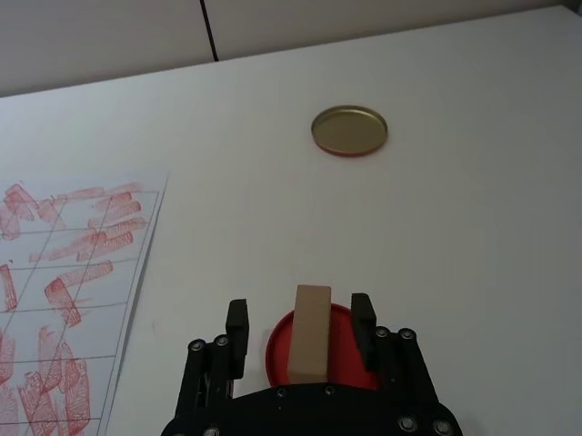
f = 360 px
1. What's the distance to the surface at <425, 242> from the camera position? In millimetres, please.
around 245 millimetres
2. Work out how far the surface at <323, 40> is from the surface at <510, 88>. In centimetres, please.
around 20.3 centimetres
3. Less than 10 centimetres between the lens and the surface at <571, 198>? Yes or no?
no
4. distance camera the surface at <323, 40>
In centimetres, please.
around 40.9 centimetres
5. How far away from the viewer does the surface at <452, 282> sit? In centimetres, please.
around 22.4 centimetres
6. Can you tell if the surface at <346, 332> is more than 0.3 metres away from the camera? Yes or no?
no
